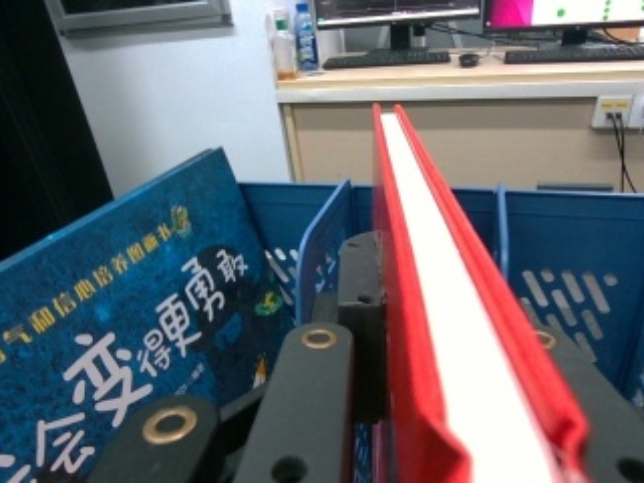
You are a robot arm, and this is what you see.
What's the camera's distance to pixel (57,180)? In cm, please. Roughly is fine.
148
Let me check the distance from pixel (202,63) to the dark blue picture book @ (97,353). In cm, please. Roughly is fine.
143
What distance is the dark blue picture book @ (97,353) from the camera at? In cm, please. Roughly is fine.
18
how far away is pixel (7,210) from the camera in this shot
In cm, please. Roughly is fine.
153
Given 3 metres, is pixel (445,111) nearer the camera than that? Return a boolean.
true
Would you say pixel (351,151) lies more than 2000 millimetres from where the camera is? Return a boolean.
false
